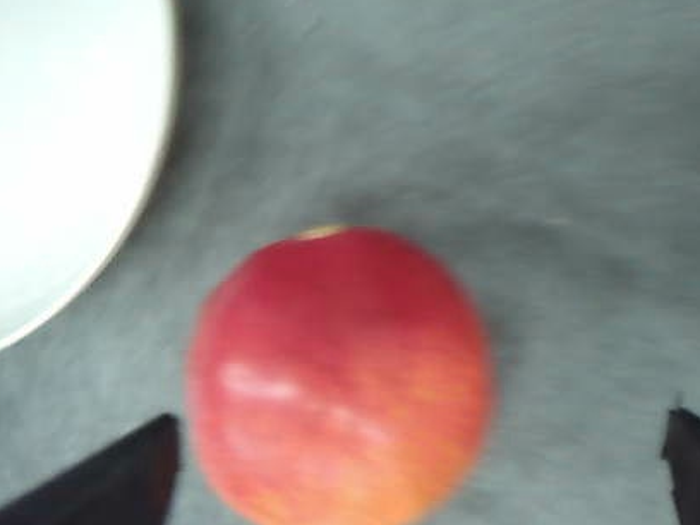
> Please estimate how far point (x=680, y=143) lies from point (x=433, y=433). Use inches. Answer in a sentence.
The direct distance between point (x=680, y=143) and point (x=433, y=433) works out to 4.4 inches.
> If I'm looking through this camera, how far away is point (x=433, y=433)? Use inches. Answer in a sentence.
Point (x=433, y=433) is at a depth of 6.9 inches.
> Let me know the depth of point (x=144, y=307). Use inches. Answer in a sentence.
The estimated depth of point (x=144, y=307) from the camera is 10.5 inches.
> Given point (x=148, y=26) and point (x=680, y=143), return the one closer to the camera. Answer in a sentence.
Depth-wise, of point (x=148, y=26) and point (x=680, y=143), the nearer is point (x=680, y=143).
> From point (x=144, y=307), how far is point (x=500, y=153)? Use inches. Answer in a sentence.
The straight-line distance between point (x=144, y=307) and point (x=500, y=153) is 5.0 inches.
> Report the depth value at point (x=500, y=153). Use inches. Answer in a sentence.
Seen from the camera, point (x=500, y=153) lies at a depth of 9.1 inches.
